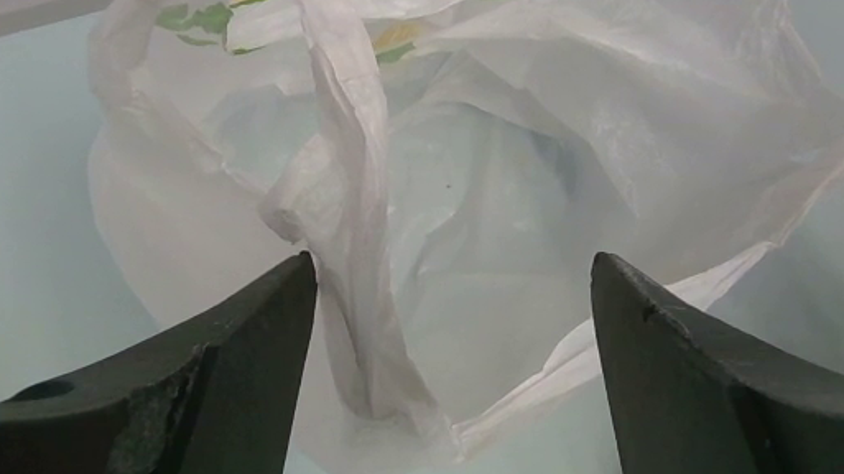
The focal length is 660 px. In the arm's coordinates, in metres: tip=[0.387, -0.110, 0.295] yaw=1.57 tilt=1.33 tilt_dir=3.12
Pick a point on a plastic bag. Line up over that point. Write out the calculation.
Plastic bag: at (584, 124)
Spot straight below the gripper: (411, 413)
Error right in the image ~ 0.104 m
Error up in the image ~ 0.169 m
Image right, in the arm's axes = (cos(yaw), sin(yaw)) = (cos(1.57), sin(1.57)) = (0.001, 1.000)
Image up, in the arm's axes = (-sin(yaw), cos(yaw)) = (-1.000, 0.001)
Move = error right * image right + error up * image up = 0.104 * (0.001, 1.000) + 0.169 * (-1.000, 0.001) = (-0.169, 0.104) m
New position = tip + move = (0.387, -0.110) + (-0.169, 0.104) = (0.218, -0.006) m
Length of the move = sqrt((-0.169)**2 + 0.104**2) = 0.198 m
Already lined up (within 0.02 m)? 0.198 >= 0.02, so no
